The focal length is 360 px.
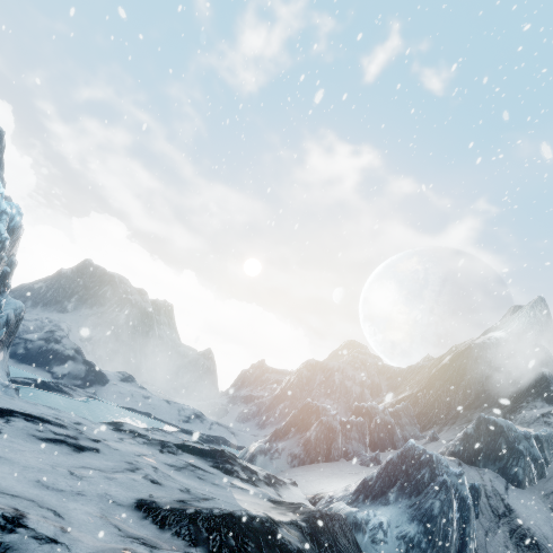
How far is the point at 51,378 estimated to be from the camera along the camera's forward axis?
47.2 meters

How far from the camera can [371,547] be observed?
1618cm

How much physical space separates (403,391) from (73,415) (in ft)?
128

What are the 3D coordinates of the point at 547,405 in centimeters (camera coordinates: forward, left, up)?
(3456, -2690, -1294)

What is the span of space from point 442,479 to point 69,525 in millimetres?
20384

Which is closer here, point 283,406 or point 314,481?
point 314,481

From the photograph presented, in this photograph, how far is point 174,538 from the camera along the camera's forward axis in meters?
9.07

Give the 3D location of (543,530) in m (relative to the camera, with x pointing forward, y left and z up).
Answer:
(19.43, -15.26, -14.60)

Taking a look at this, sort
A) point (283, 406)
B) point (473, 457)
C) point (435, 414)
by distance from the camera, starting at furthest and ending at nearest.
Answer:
point (283, 406) > point (435, 414) > point (473, 457)

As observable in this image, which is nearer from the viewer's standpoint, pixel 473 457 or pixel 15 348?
pixel 473 457

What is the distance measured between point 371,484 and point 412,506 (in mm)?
2506

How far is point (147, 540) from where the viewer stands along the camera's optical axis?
28.1 ft

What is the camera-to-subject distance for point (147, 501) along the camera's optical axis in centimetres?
1072

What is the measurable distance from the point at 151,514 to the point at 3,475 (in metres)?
4.02

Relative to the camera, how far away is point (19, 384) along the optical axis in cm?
3050

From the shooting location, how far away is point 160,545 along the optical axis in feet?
27.9

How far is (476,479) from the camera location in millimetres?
23531

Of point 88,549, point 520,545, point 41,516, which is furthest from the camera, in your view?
point 520,545

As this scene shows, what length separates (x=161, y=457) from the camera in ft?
60.9

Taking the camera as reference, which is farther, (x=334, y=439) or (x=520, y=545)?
(x=334, y=439)

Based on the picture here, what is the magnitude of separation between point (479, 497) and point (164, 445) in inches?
786

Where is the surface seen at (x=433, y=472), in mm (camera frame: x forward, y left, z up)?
(21508, -9807, -12257)

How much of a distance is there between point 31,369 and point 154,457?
39.4 meters
